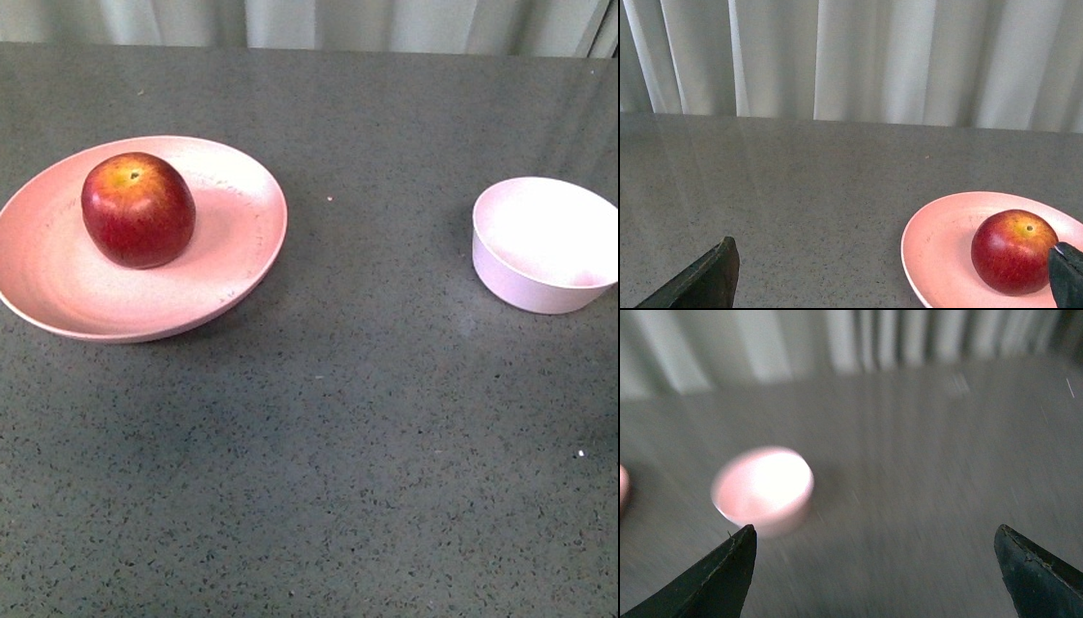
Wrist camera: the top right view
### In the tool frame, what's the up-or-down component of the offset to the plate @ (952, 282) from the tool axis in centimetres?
22.5 centimeters down.

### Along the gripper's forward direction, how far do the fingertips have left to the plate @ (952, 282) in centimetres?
Roughly 20.8 centimeters.

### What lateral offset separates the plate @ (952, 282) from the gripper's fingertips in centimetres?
9.2 centimeters right.

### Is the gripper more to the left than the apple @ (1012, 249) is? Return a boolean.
True

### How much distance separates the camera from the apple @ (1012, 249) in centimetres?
Roughly 35.0 centimeters.

